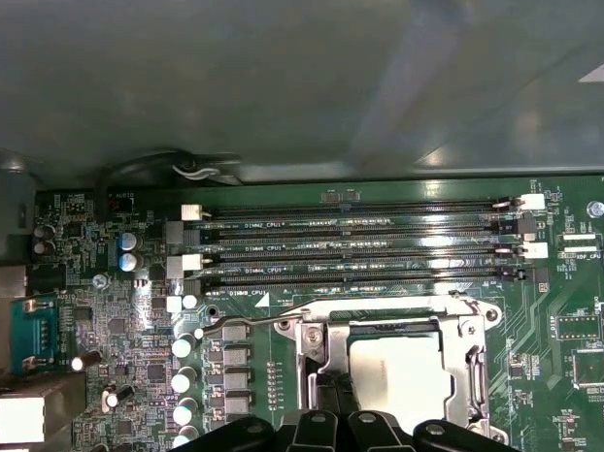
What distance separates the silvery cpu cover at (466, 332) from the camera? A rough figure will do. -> 0.17 meters
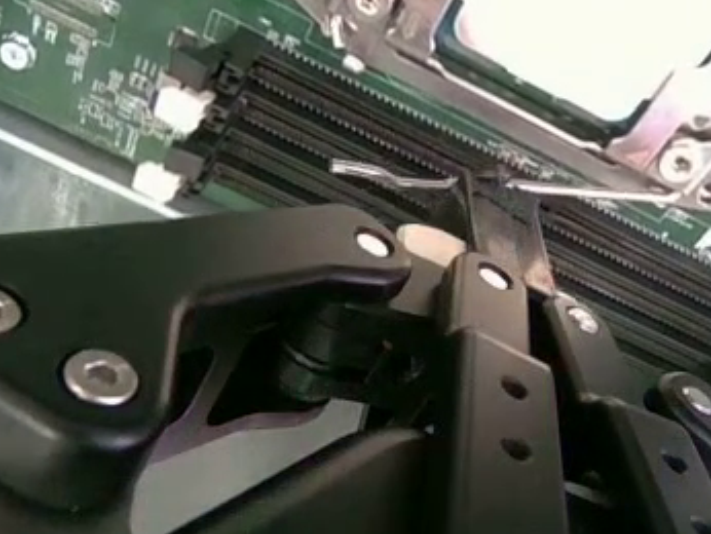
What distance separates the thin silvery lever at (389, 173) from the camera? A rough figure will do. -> 0.18 meters
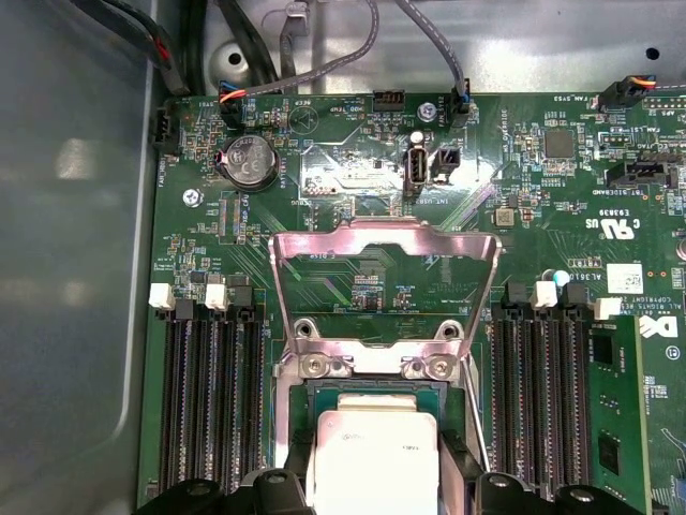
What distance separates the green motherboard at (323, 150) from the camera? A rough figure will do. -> 0.17 meters
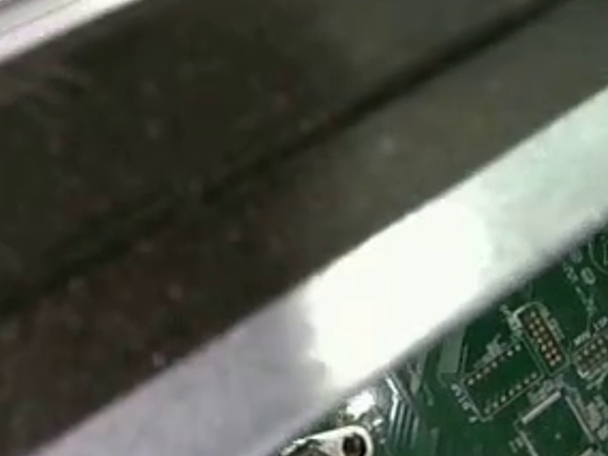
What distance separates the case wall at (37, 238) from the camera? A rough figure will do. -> 0.03 meters
